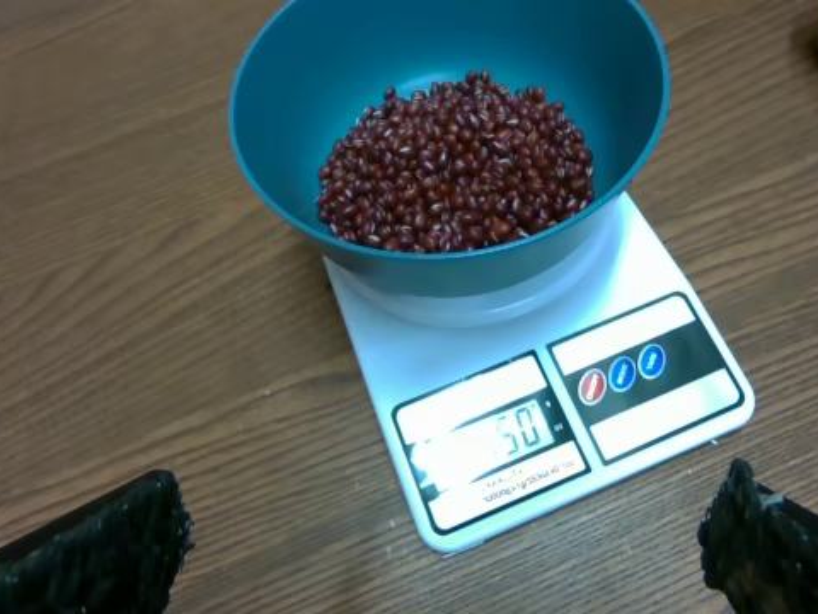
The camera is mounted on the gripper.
Please give the three-axis offset from the jaws to the bowl located at (299, 77).
0.071 metres to the left, 0.056 metres up and 0.198 metres forward.
Determine whether the scale located at (668, 369) is within 0.099 metres of the end-effector fingertips.
No.
wrist view, fingers at the beans located at (455, 162), up or down?
Up.
